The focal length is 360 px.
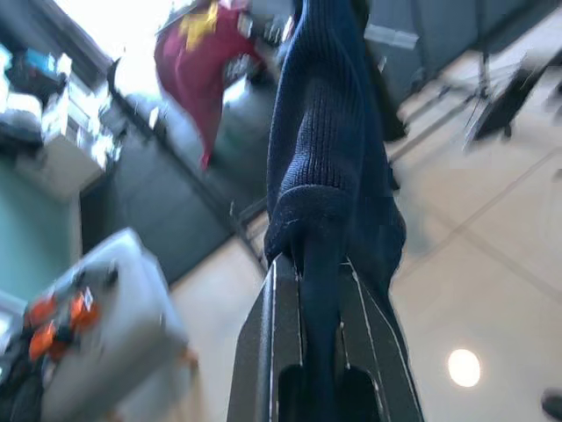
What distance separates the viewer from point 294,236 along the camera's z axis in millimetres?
83

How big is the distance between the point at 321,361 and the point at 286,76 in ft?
0.292

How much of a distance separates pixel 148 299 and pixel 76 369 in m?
0.258

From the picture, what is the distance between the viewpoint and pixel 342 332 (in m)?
0.069

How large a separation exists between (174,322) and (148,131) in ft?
1.943

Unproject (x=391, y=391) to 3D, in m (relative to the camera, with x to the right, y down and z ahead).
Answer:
(0.018, 0.031, 0.061)

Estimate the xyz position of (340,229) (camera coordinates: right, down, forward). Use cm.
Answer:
(1.3, 0.5, 8.3)

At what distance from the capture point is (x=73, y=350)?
1.020 m

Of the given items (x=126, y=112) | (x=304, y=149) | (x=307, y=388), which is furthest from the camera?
(x=126, y=112)

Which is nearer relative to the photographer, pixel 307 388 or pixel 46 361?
pixel 307 388

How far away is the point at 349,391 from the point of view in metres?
0.064

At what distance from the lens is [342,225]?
8.4 centimetres

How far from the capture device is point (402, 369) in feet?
0.216

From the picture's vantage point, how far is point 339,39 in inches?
4.52

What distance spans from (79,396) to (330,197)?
3.813 ft

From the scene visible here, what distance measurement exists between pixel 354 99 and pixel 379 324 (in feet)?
0.218

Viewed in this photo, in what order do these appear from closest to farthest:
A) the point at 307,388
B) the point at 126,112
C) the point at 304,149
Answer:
the point at 307,388 → the point at 304,149 → the point at 126,112

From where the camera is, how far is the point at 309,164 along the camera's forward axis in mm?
94

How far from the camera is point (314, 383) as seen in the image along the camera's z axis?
65 mm

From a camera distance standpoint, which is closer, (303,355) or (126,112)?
(303,355)

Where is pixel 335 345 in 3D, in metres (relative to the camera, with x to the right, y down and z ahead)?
(0.010, 0.026, 0.068)

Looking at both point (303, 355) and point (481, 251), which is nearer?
point (303, 355)

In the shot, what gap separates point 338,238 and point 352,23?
8.8 centimetres
